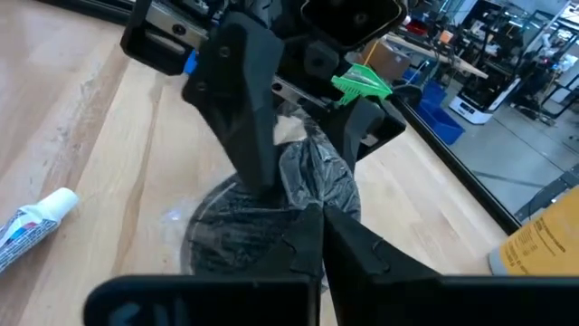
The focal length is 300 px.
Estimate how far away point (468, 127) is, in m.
3.74
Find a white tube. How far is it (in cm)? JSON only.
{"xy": [34, 221], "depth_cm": 18.1}
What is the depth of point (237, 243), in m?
0.12
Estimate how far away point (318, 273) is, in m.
0.06
